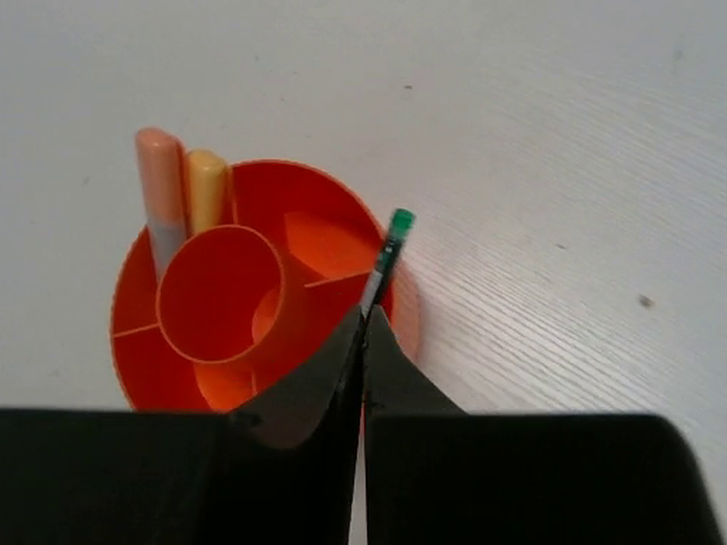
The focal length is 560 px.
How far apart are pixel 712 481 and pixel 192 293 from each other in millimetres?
277

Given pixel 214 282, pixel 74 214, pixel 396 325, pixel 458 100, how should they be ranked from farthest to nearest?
pixel 74 214 > pixel 458 100 > pixel 214 282 > pixel 396 325

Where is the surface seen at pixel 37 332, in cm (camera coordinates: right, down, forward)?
(-23.7, 4.3, 41.4)

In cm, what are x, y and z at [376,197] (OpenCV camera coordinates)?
(0.9, -5.0, 36.6)

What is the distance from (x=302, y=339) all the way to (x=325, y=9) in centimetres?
27.7

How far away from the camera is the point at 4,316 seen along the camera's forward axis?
42.6cm

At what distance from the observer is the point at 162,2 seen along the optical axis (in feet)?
1.516

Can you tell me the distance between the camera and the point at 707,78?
1.065 ft

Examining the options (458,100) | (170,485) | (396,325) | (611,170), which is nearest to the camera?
(170,485)

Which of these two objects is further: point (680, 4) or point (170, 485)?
point (680, 4)

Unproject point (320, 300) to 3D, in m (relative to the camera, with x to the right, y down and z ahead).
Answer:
(-0.020, 0.013, 0.266)

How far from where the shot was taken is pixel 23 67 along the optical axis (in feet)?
1.598

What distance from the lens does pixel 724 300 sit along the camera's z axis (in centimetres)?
29.4

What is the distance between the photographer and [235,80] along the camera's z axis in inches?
16.61

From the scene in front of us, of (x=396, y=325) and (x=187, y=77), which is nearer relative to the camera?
(x=396, y=325)

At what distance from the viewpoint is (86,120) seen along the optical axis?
1.485 feet

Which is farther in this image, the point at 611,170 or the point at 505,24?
the point at 505,24

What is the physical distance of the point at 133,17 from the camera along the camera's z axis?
467 mm

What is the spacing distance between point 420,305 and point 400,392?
0.253m

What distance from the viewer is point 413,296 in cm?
32.2

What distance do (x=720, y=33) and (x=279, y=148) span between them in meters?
0.295

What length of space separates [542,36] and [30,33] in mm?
438

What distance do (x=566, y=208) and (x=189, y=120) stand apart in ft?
0.924
